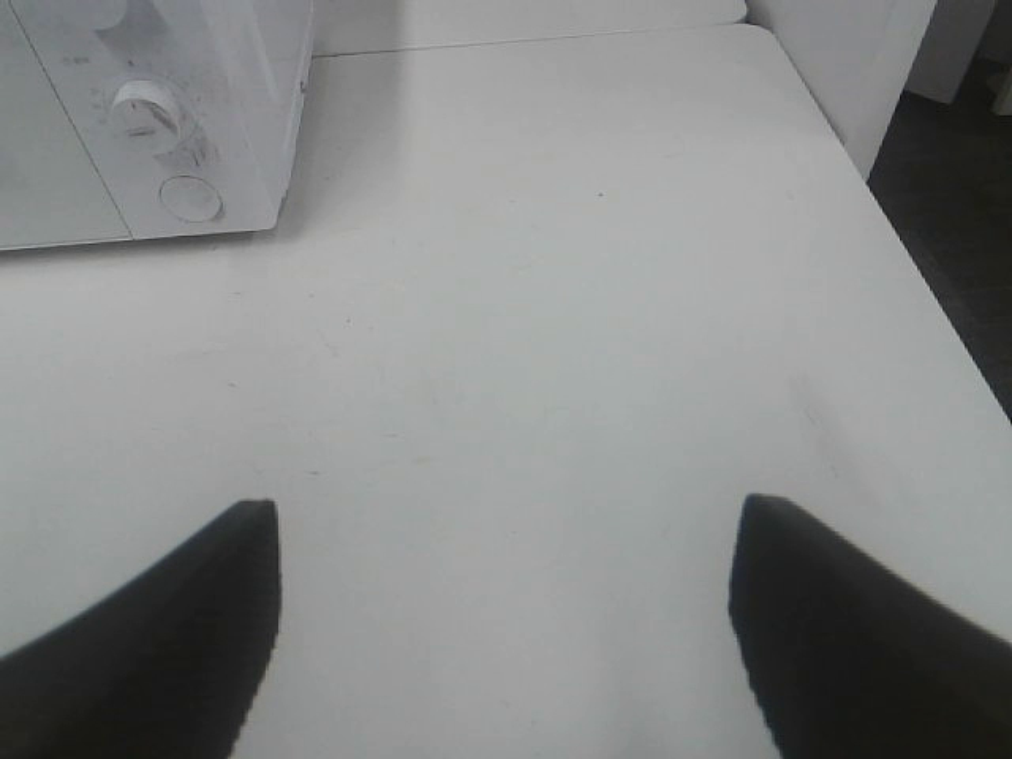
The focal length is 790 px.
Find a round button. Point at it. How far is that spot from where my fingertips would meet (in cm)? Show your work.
Where the fingertips would meet: at (507, 553), depth: about 12.0 cm
Round button: at (192, 198), depth: about 49.3 cm
Ahead = object depth - fingertip depth = 49.3 - 12.0 = 37.3 cm
Right of the fingertips: about -19.5 cm
Down from the fingertips: about -12.5 cm
Distance = sqrt(ahead^2 + right^2 + down^2) = sqrt(37.3^2 + (-19.5)^2 + (-12.5)^2) = 43.9 cm
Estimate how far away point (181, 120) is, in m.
0.443
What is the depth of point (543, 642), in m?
0.349
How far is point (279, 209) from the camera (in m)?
0.554
